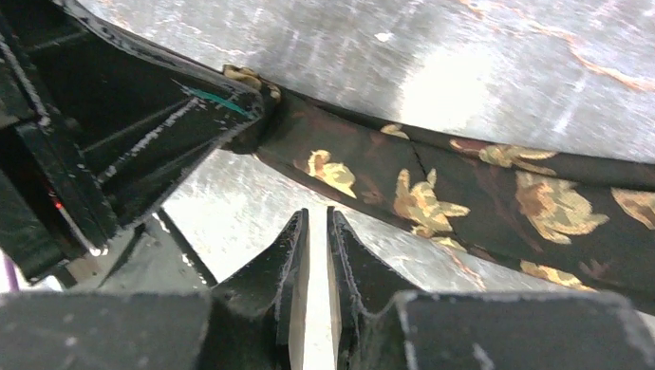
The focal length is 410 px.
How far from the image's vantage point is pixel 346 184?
0.595 ft

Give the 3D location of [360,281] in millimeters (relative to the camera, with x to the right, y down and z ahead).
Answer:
(7, 20, 84)

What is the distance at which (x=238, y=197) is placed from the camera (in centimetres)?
22.6

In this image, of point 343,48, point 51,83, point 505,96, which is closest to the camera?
point 51,83

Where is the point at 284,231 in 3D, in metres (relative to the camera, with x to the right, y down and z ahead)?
(-0.013, 0.014, 0.121)

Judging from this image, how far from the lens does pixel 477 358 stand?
1.23 inches

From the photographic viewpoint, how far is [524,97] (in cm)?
15.8

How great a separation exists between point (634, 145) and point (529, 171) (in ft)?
0.117

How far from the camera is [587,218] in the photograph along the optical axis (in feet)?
0.459

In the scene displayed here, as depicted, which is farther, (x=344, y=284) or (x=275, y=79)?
(x=275, y=79)

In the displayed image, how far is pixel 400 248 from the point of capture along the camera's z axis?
18.7 cm

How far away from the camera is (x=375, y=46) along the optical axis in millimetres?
183

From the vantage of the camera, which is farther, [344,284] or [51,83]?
[51,83]

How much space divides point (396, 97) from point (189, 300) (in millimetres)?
160

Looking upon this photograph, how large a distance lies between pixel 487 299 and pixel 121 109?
125 mm

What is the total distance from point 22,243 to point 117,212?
1.31 inches

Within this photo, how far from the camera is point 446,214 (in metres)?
0.162

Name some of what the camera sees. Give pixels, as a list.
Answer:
- tie (491, 200)
